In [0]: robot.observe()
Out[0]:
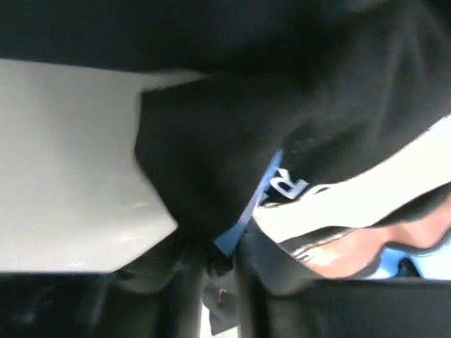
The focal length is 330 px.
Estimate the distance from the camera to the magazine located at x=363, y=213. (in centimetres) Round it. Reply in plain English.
The magazine located at x=363, y=213 lies at roughly 16 cm from the camera.
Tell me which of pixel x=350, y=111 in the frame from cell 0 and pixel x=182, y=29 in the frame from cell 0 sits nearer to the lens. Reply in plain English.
Comparing pixel x=350, y=111 in the frame from cell 0 with pixel x=182, y=29 in the frame from cell 0, the nearer to the camera is pixel x=182, y=29 in the frame from cell 0.
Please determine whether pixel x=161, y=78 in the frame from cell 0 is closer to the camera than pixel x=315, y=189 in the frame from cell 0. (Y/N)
Y
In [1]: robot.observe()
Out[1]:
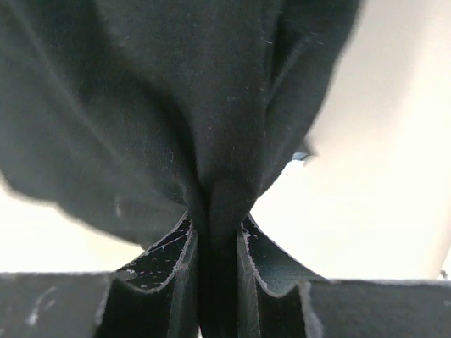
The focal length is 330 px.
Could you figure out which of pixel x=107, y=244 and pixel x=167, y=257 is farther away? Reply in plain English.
Of pixel x=107, y=244 and pixel x=167, y=257, the one sitting further away is pixel x=107, y=244.
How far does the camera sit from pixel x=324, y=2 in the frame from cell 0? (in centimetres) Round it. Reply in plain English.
The photo places pixel x=324, y=2 in the frame from cell 0 at a depth of 10 cm.
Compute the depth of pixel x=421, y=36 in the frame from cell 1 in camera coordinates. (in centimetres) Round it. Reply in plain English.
Measured from the camera, pixel x=421, y=36 in the frame from cell 1 is 26 cm away.
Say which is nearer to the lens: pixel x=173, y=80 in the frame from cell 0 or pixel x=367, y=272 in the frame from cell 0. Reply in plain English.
Of pixel x=173, y=80 in the frame from cell 0 and pixel x=367, y=272 in the frame from cell 0, nearest the camera position is pixel x=173, y=80 in the frame from cell 0.
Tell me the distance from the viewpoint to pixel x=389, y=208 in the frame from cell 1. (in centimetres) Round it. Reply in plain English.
The camera is separated from pixel x=389, y=208 in the frame from cell 1 by 34 cm.
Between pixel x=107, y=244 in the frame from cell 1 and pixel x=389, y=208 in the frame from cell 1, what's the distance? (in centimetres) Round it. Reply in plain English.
Measured point to point, pixel x=107, y=244 in the frame from cell 1 and pixel x=389, y=208 in the frame from cell 1 are 30 cm apart.
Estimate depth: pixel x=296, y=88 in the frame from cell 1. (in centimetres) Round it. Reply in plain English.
The estimated depth of pixel x=296, y=88 in the frame from cell 1 from the camera is 23 cm.
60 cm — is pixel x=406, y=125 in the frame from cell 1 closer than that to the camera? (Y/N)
Y
